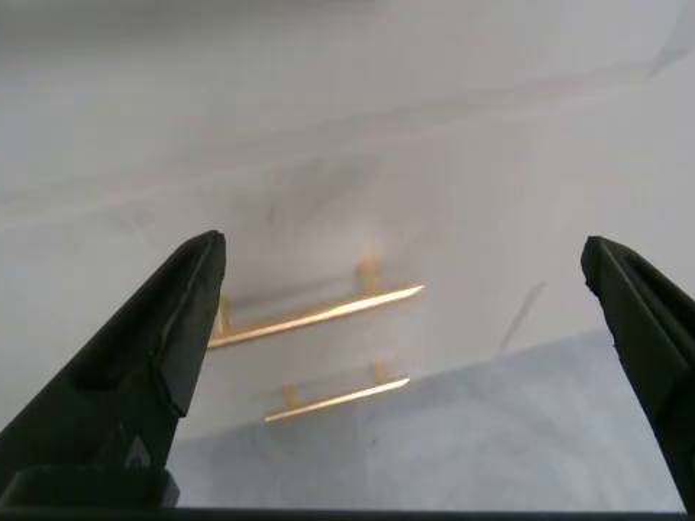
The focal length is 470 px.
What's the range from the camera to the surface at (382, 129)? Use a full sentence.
Seen from the camera, the surface at (382, 129) lies at a depth of 27.2 cm.

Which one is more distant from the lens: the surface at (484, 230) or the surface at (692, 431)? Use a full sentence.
Measured from the camera, the farther of the surface at (484, 230) and the surface at (692, 431) is the surface at (484, 230).

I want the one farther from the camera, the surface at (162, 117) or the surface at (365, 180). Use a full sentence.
In this photo, of the surface at (162, 117) and the surface at (365, 180), the more distant one is the surface at (365, 180).

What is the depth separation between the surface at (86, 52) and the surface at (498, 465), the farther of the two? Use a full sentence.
The difference in camera distance, the surface at (498, 465) minus the surface at (86, 52), is 49.0 cm.

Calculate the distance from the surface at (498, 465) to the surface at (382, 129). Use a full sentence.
Taking depth into account, the surface at (498, 465) and the surface at (382, 129) are 59.4 cm apart.

